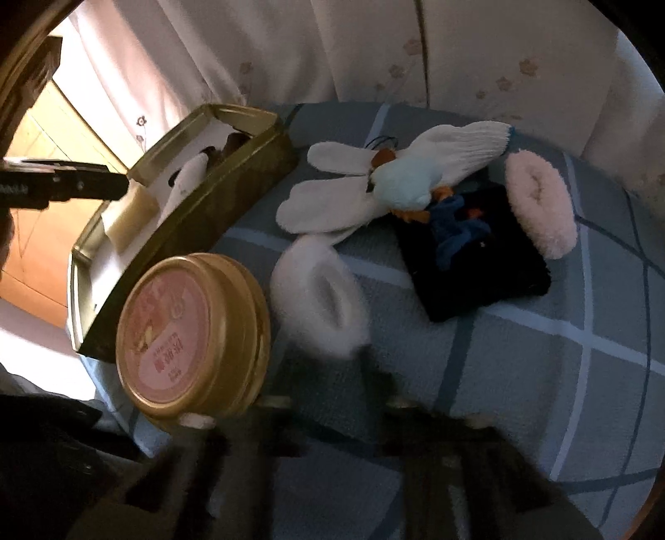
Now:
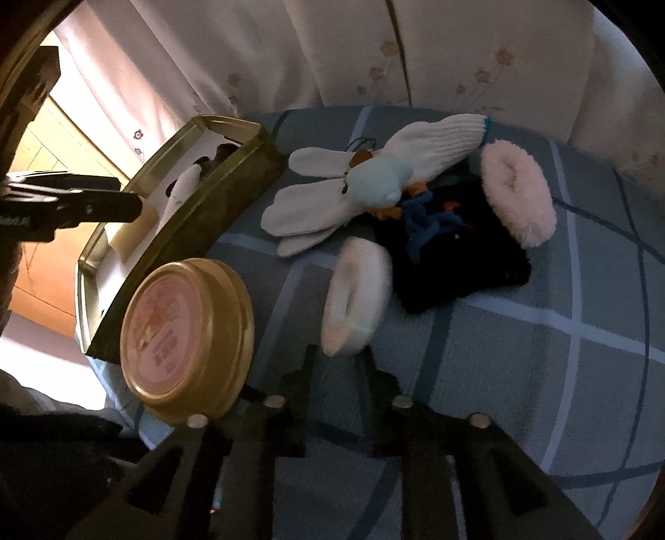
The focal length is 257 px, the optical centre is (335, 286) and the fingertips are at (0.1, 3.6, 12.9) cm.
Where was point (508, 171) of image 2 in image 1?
[533, 183]
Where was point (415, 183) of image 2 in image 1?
[439, 187]
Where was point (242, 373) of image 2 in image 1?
[257, 383]
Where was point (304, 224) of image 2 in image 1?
[323, 222]
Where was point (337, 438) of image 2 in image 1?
[349, 446]
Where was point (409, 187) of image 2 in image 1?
[434, 191]
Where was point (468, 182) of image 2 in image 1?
[488, 189]
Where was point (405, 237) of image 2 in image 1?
[434, 243]
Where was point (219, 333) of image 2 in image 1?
[232, 338]
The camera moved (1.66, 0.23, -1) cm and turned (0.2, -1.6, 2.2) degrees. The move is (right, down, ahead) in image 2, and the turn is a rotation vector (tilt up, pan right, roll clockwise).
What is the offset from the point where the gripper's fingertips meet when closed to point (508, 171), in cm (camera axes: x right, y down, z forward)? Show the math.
Match in image 1: (533, 183)
Lens distortion: too large to triangulate
Depth ≈ 12.0 cm
Right of the camera ≈ 10.7 cm
Down from the camera ≈ -7.1 cm
From the fingertips = (right, down, depth) − fingertips = (10.7, -7.1, 12.0) − (0.1, 3.6, 12.9) = (10.6, -10.7, -0.9) cm
Would the fingertips close on that exact spot? no
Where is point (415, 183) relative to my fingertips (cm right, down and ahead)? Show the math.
Match in image 1: (439, 187)
Lens distortion: too large to triangulate
Depth ≈ 15.6 cm
Right of the camera ≈ 5.3 cm
Down from the camera ≈ -6.9 cm
From the fingertips = (right, down, depth) − fingertips = (5.3, -6.9, 15.6) − (0.1, 3.6, 12.9) = (5.2, -10.5, 2.7) cm
Would the fingertips close on that exact spot? no
